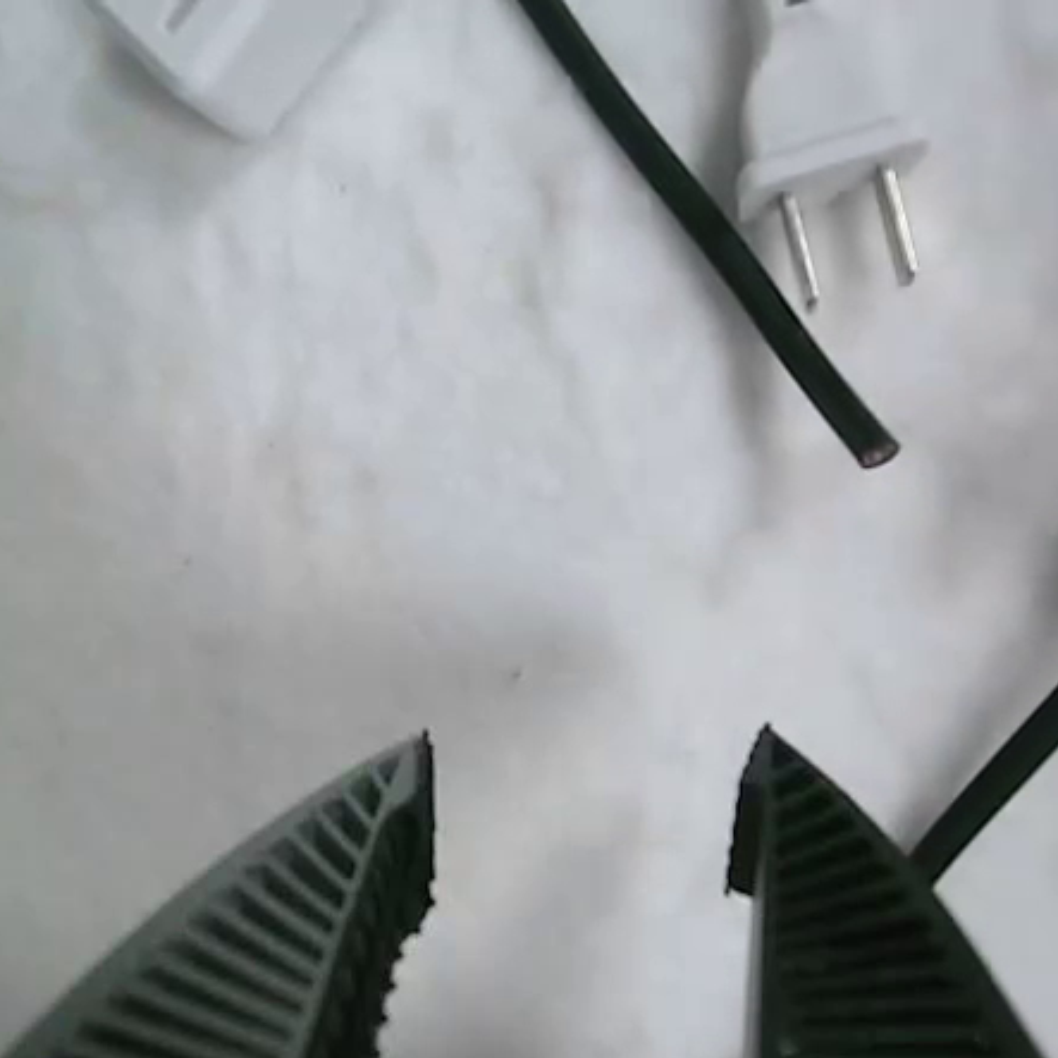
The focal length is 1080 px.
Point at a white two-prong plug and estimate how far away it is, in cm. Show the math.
Pixel: (825, 125)
Opposite edges: (746, 148), (917, 158)
Size in the image = sqrt((917 - 746)^2 + (158 - 148)^2) = 171 px
Real size ≈ 2.2 cm
Depth = focal length * real size / size in the image = 1080 * 2.2 / 171 = 13.9 cm
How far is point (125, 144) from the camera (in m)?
0.166
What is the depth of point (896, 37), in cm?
14.4
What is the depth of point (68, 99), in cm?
16.7
